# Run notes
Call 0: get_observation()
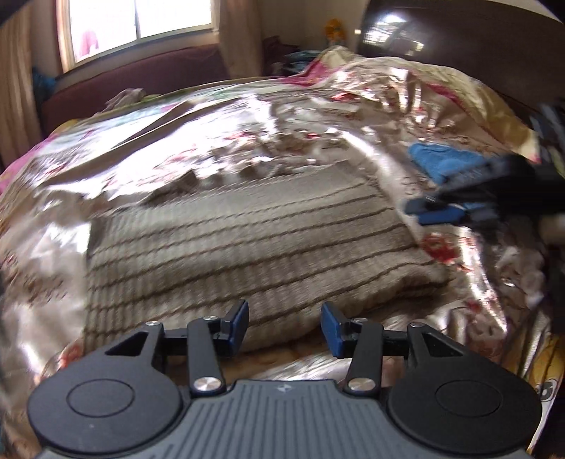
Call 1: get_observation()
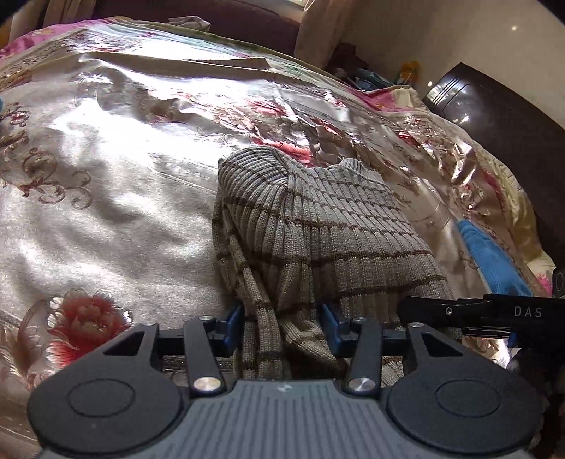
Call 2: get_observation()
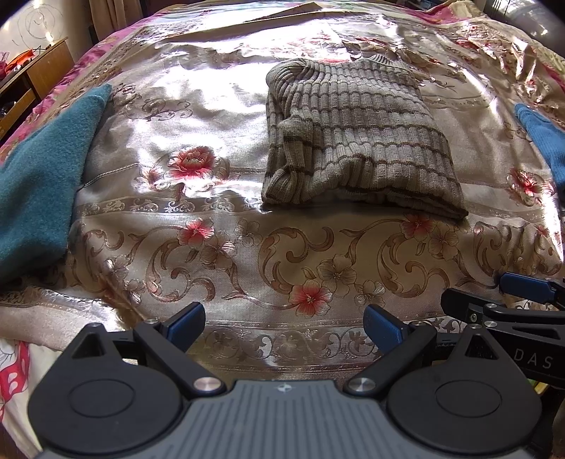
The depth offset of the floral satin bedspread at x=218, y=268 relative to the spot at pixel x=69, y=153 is -3.3 centimetres.
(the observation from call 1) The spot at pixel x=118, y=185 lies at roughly 18.0 centimetres from the camera.
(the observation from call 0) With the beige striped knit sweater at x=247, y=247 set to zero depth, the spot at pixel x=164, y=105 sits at 65.5 centimetres.
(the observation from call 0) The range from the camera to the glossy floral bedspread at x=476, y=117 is 54.0 centimetres.
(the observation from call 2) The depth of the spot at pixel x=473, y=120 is 30.4 centimetres.
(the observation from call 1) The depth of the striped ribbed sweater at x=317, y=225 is 17.2 centimetres.
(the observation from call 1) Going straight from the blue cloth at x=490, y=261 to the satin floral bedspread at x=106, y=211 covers 56.5 centimetres.
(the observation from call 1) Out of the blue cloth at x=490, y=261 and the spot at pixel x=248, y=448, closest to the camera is the spot at pixel x=248, y=448.
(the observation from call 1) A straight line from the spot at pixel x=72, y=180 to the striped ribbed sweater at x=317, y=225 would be 19.7 centimetres long.
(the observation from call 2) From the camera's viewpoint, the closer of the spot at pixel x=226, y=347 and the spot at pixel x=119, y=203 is the spot at pixel x=226, y=347.
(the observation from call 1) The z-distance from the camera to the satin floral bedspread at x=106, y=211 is 16.2 centimetres.
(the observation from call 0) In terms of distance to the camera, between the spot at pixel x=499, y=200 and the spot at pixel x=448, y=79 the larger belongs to the spot at pixel x=448, y=79.
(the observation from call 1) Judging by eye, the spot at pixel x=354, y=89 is 105.2 centimetres from the camera.
